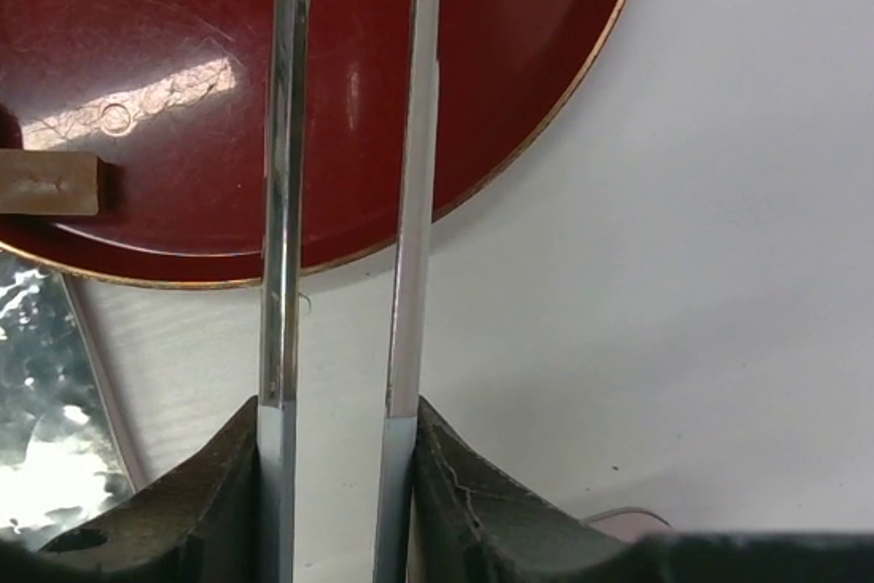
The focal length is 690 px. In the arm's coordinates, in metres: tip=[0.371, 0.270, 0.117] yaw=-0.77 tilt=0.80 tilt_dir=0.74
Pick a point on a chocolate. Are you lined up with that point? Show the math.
Chocolate: pixel (45, 180)
Where the gripper would land if lowered straight down: (322, 351)
Offset right in the picture ≈ -0.092 m
Offset up in the picture ≈ 0.059 m
Picture right, in the arm's axes = (cos(yaw), sin(yaw)) = (cos(-0.77), sin(-0.77)) = (0.718, -0.696)
Picture up, in the arm's axes = (-sin(yaw), cos(yaw)) = (0.696, 0.718)
Move = offset right × picture right + offset up × picture up = -0.092 × (0.718, -0.696) + 0.059 × (0.696, 0.718) = (-0.025, 0.106) m
New position = tip + move = (0.371, 0.270) + (-0.025, 0.106) = (0.346, 0.376) m
Distance to move = √((-0.025)² + 0.106²) = 0.109 m
Lined up (within 0.02 m)? 0.109 ≥ 0.02, so no
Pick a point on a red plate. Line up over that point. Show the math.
Red plate: pixel (115, 34)
Where the gripper would land if lowered straight down: (322, 351)
Offset right in the picture ≈ -0.072 m
Offset up in the picture ≈ 0.111 m
Picture right, in the arm's axes = (cos(yaw), sin(yaw)) = (cos(-0.77), sin(-0.77)) = (0.718, -0.696)
Picture up, in the arm's axes = (-sin(yaw), cos(yaw)) = (0.696, 0.718)
Move = offset right × picture right + offset up × picture up = -0.072 × (0.718, -0.696) + 0.111 × (0.696, 0.718) = (0.026, 0.130) m
New position = tip + move = (0.371, 0.270) + (0.026, 0.130) = (0.397, 0.400) m
Distance to move = √(0.026² + 0.130²) = 0.133 m
Lined up already (within 0.02 m)? 0.133 ≥ 0.02, so no
